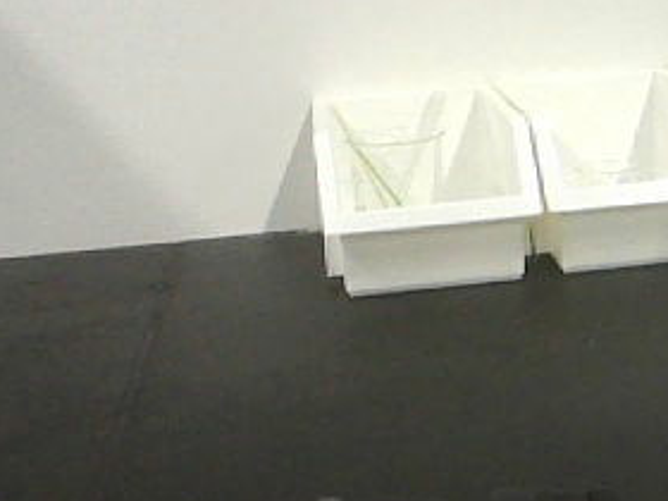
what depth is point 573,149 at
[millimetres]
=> Around 1038 millimetres.
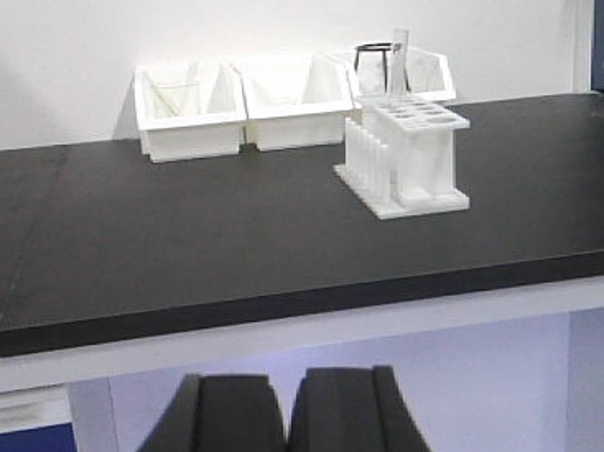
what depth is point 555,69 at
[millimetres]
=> Around 1483 millimetres.
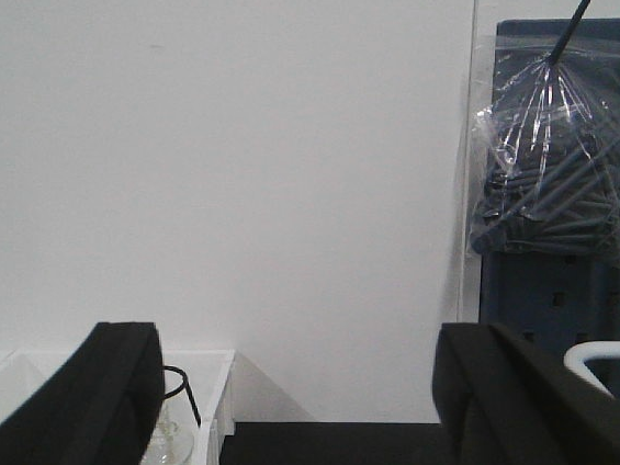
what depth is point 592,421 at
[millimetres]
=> Around 76 millimetres.
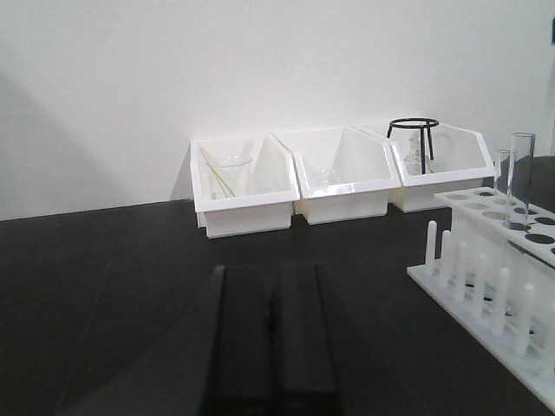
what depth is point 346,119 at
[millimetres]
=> Around 861 millimetres.
